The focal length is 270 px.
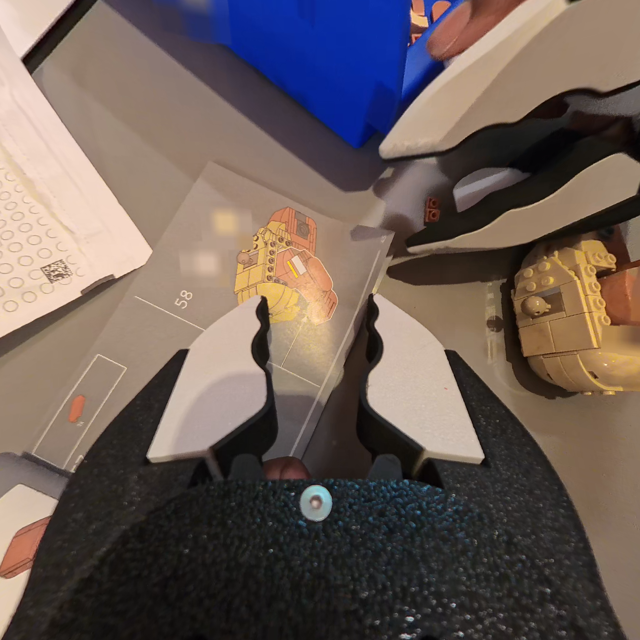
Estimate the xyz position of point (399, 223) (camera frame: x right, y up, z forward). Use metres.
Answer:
(0.050, 0.061, 0.170)

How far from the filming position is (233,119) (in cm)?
17.5

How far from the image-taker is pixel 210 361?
0.280 ft

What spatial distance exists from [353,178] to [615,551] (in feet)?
0.850

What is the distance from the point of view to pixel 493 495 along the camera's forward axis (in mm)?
54

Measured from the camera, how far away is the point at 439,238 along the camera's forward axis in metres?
0.128

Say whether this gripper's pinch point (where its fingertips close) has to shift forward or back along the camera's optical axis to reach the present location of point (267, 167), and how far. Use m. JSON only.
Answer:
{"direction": "forward", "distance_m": 0.028}

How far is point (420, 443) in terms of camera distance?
0.063m

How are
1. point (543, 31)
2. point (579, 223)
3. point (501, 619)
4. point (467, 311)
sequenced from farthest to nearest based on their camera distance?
point (467, 311) → point (579, 223) → point (543, 31) → point (501, 619)

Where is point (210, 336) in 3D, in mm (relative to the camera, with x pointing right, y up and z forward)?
(-39, -6, 96)

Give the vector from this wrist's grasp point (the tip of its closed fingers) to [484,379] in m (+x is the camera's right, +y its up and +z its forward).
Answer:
(0.098, -0.046, 0.015)

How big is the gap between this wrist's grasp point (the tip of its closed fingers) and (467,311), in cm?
9.4

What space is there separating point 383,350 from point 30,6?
0.309 metres

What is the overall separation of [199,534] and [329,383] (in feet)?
0.354

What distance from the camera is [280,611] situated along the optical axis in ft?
0.124

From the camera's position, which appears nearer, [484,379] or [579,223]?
[579,223]

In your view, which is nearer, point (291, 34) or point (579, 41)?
point (579, 41)

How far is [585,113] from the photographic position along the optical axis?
0.119m

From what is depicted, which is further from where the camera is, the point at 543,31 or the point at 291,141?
the point at 291,141

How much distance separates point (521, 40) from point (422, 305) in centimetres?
11.2

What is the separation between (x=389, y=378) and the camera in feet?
0.264

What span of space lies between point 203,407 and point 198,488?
0.075ft

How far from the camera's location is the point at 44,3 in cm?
17.5

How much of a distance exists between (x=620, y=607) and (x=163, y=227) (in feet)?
1.072

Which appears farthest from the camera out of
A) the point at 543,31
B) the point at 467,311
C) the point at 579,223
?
the point at 467,311

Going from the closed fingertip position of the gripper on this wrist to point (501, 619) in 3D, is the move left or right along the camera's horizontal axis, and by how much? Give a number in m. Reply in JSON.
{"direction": "right", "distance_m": 0.026}

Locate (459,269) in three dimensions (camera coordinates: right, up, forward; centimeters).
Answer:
(8.7, 3.1, 16.8)
